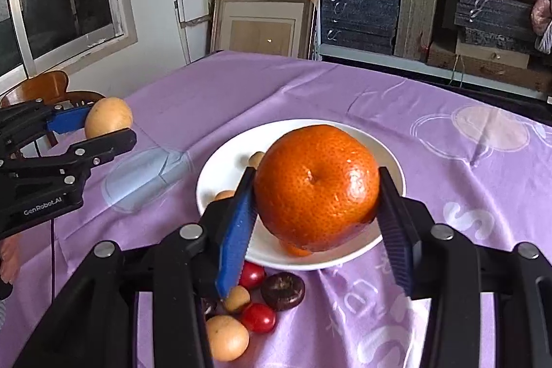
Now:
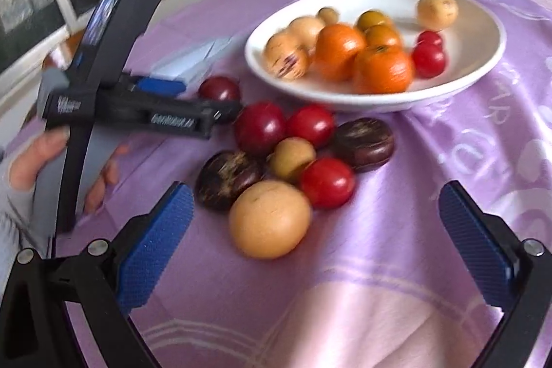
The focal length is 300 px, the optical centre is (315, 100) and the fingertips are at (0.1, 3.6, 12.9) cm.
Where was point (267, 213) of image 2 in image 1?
[224, 339]
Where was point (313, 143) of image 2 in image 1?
[249, 288]
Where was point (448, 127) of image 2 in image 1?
[345, 279]
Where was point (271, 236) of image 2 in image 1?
[226, 352]
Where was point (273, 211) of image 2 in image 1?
[227, 338]
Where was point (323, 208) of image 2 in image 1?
[256, 332]
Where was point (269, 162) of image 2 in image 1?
[221, 302]
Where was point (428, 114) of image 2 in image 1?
[332, 267]
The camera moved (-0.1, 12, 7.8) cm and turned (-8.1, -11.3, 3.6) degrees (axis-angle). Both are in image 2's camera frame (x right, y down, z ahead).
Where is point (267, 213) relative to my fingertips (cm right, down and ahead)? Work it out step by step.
Match in image 1: (224, 339)
Lens distortion: too large to triangulate
Estimated depth ≈ 14.3 cm
Right of the camera ≈ -2.5 cm
Down from the camera ≈ 5.7 cm
From the fingertips = (right, down, depth) - fingertips = (-2.5, 5.7, 14.3) - (0.1, 3.6, 12.9) = (-2.6, 2.1, 1.4) cm
If I closed now, would that point be between the fingertips? no
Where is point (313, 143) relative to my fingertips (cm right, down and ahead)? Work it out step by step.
Match in image 1: (249, 288)
Lens distortion: too large to triangulate
Estimated depth ≈ 20.1 cm
Right of the camera = (x - centre x) × depth / focal length = (313 - 315) × 20.1 / 300 = -0.1 cm
Down from the camera = (y - centre y) × depth / focal length = (143 - 100) × 20.1 / 300 = 2.9 cm
From the fingertips = (right, down, depth) - fingertips = (-0.1, 2.9, 20.1) - (0.1, 3.6, 12.9) = (-0.2, -0.7, 7.2) cm
If I closed now, would that point be between the fingertips? no
